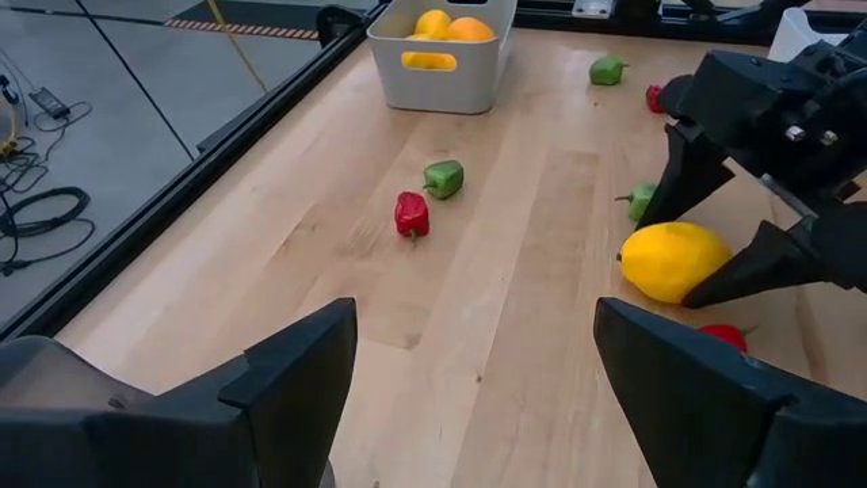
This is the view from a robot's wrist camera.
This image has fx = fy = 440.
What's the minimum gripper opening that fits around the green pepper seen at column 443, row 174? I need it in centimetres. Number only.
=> 3.3
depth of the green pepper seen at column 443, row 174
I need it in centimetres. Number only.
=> 37.9
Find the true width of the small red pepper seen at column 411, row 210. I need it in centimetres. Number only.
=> 2.7
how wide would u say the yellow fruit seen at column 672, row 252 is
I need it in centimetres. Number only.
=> 5.5
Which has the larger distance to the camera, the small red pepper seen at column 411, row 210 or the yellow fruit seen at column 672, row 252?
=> small red pepper
